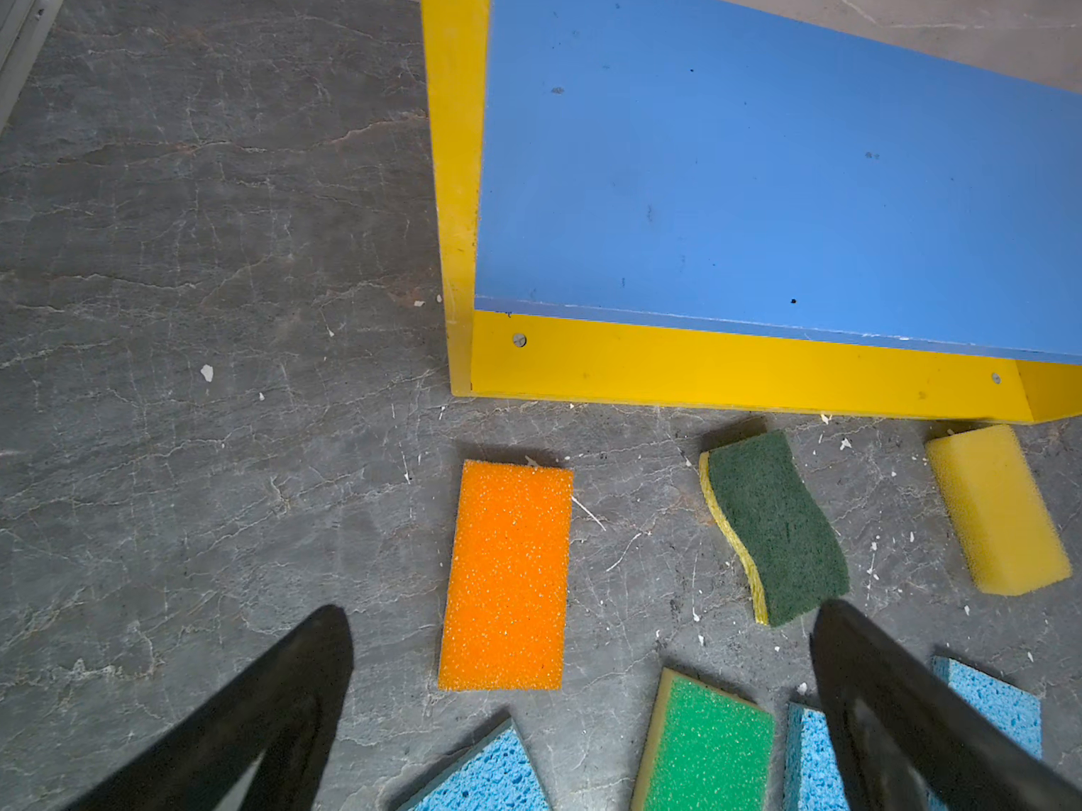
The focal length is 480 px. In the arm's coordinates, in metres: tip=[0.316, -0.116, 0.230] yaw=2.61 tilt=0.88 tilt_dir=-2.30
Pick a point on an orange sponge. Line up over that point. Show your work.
Orange sponge: pixel (511, 546)
Where the gripper would land: (504, 596)
Offset right in the image ≈ 0.002 m
Offset up in the image ≈ 0.026 m
Image right, in the arm's axes = (cos(yaw), sin(yaw)) = (cos(2.61), sin(2.61)) = (-0.862, 0.507)
Image up, in the arm's axes = (-sin(yaw), cos(yaw)) = (-0.507, -0.862)
Move = offset right × image right + offset up × image up = 0.002 × (-0.862, 0.507) + 0.026 × (-0.507, -0.862) = (-0.015, -0.021) m
New position = tip + move = (0.316, -0.116) + (-0.015, -0.021) = (0.301, -0.137) m
Distance to move = √((-0.015)² + (-0.021)²) = 0.026 m
Lined up before moving (within 0.02 m)? 0.026 ≥ 0.02, so no
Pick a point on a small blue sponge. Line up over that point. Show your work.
Small blue sponge: pixel (492, 780)
Where the gripper would land: (504, 596)
Offset right in the image ≈ 0.000 m
Offset up in the image ≈ -0.083 m
Image right, in the arm's axes = (cos(yaw), sin(yaw)) = (cos(2.61), sin(2.61)) = (-0.862, 0.507)
Image up, in the arm's axes = (-sin(yaw), cos(yaw)) = (-0.507, -0.862)
Move = offset right × image right + offset up × image up = 0.000 × (-0.862, 0.507) + (-0.083) × (-0.507, -0.862) = (0.042, 0.072) m
New position = tip + move = (0.316, -0.116) + (0.042, 0.072) = (0.358, -0.044) m
Distance to move = √(0.042² + 0.072²) = 0.083 m
Lined up before moving (within 0.02 m)? 0.083 ≥ 0.02, so no
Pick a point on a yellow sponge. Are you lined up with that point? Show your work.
Yellow sponge: pixel (1003, 525)
Where the gripper would land: (504, 596)
Offset right in the image ≈ 0.370 m
Offset up in the image ≈ 0.043 m
Image right, in the arm's axes = (cos(yaw), sin(yaw)) = (cos(2.61), sin(2.61)) = (-0.862, 0.507)
Image up, in the arm's axes = (-sin(yaw), cos(yaw)) = (-0.507, -0.862)
Move = offset right × image right + offset up × image up = 0.370 × (-0.862, 0.507) + 0.043 × (-0.507, -0.862) = (-0.341, 0.151) m
New position = tip + move = (0.316, -0.116) + (-0.341, 0.151) = (-0.025, 0.035) m
Distance to move = √((-0.341)² + 0.151²) = 0.373 m
Lined up (within 0.02 m)? 0.373 ≥ 0.02, so no
